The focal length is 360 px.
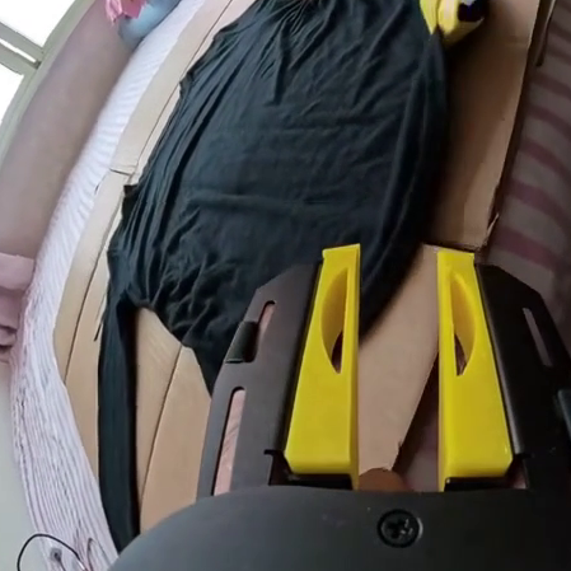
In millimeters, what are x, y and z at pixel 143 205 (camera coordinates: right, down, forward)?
(-323, -168, 775)

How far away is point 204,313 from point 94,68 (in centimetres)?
275.7

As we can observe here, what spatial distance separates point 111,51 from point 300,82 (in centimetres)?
266.9

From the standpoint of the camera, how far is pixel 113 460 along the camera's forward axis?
0.604 metres

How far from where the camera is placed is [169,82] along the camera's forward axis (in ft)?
3.343

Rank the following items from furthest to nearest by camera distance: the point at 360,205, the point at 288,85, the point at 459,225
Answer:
the point at 288,85, the point at 360,205, the point at 459,225

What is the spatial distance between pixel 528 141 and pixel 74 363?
1.141 metres

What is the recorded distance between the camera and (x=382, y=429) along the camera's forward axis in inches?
10.06

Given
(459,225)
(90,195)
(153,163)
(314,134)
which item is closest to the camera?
(459,225)

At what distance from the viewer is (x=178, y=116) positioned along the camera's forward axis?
31.41 inches

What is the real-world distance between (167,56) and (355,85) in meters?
1.175

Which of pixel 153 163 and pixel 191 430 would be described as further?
pixel 153 163

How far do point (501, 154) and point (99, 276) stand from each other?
959mm

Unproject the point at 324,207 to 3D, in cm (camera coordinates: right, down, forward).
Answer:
(3.8, -7.8, 35.5)

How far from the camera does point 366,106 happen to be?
0.350m

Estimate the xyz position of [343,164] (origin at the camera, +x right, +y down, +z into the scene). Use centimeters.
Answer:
(5.7, -12.4, 35.2)

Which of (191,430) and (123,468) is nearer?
(191,430)

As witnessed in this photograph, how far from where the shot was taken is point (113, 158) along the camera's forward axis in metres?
1.221

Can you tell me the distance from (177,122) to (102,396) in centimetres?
60.9

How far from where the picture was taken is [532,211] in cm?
26.0

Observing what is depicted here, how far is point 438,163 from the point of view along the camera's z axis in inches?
10.73

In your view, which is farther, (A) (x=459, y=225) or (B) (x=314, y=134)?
(B) (x=314, y=134)

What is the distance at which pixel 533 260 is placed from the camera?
26.4cm
